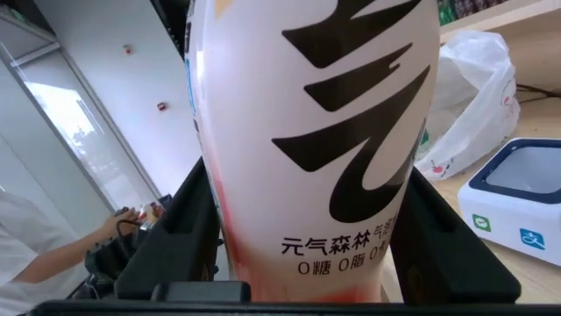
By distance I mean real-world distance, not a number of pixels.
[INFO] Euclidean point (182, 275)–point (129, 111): 154 in
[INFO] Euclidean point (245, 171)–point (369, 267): 2 in
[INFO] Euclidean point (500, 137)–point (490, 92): 3 in
